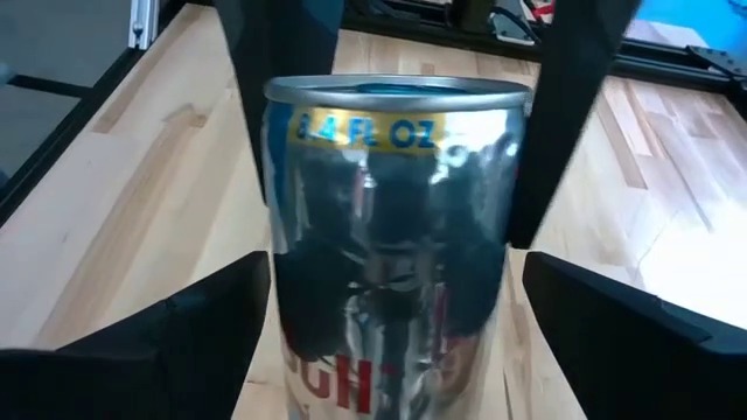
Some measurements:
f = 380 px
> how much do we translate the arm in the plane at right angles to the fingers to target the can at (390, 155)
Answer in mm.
left 8 mm, up 43 mm
